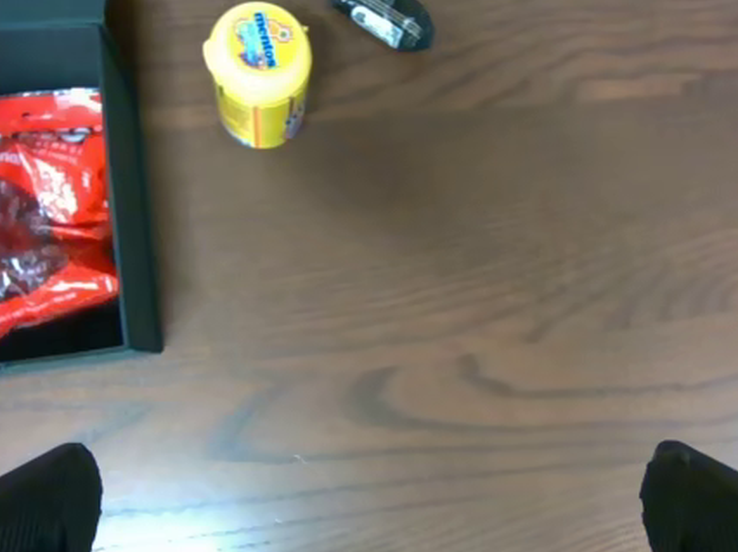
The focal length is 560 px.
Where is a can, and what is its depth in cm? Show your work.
Pixel: (258, 44)
Opposite edges: (215, 87), (311, 61)
Apparent size = √((311 − 215)² + (87 − 61)²) = 99 px
Actual size ≈ 5.5 cm
Distance = focal length × actual size ÷ apparent size = 560 × 5.5 ÷ 99 = 31.1 cm
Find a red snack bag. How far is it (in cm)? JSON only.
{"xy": [23, 153], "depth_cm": 31.9}
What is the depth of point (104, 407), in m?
0.35
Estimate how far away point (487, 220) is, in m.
0.41
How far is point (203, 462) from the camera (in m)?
0.35
